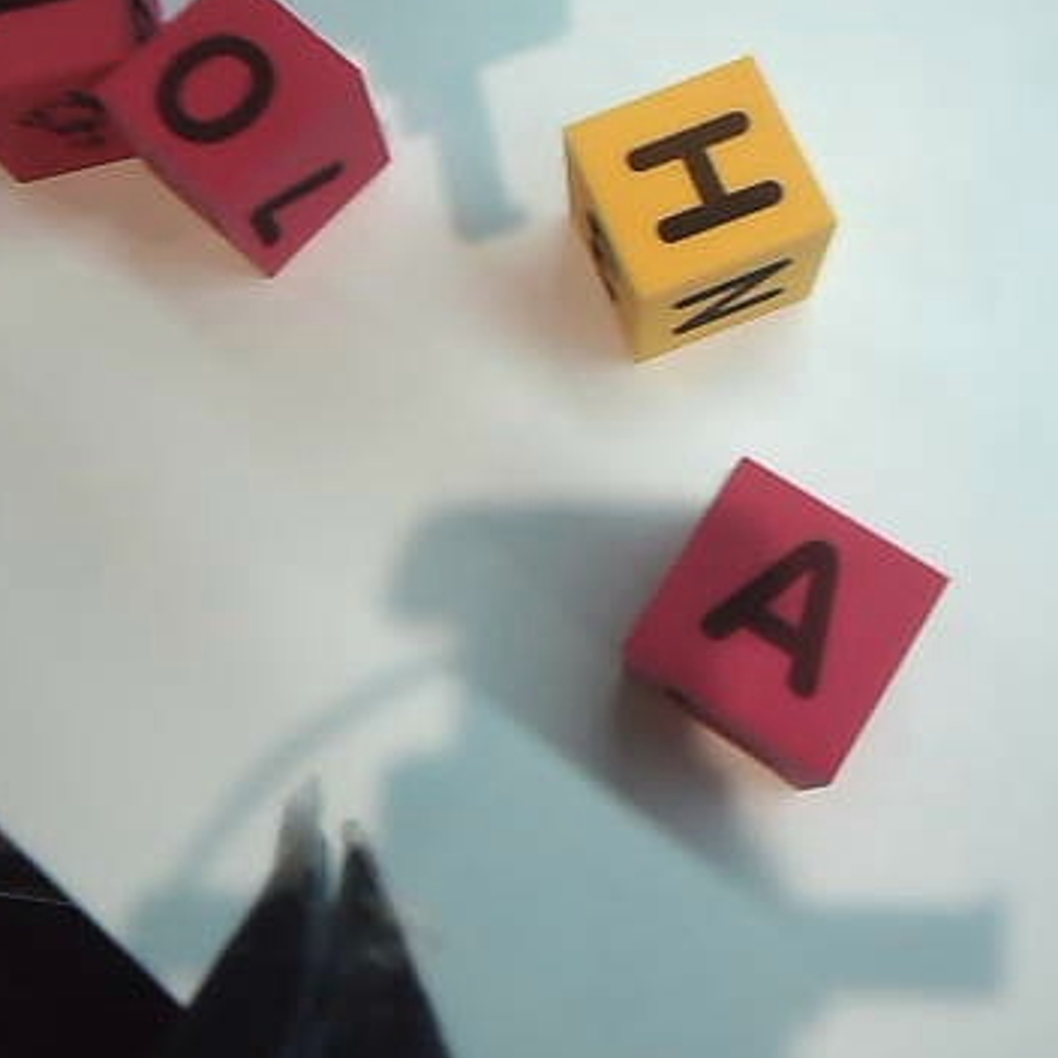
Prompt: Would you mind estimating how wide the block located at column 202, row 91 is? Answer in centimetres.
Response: 6.5 cm

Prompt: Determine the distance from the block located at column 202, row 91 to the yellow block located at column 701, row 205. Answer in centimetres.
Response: 13.0 cm

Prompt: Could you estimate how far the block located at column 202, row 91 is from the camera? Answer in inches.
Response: 13.8 in

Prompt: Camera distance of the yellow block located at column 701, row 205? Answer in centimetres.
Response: 32.5 cm

